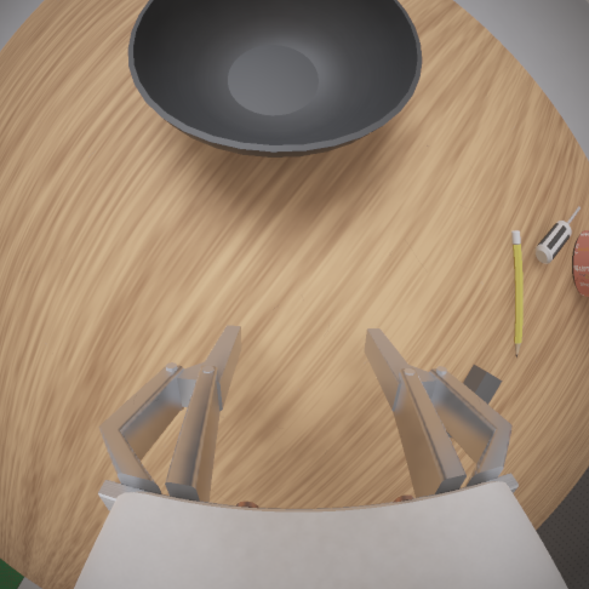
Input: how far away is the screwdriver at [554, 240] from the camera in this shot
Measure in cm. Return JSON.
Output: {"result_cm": 19.0}
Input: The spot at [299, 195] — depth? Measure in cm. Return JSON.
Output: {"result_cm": 18.3}
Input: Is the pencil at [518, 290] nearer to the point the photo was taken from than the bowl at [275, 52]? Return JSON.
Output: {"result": false}
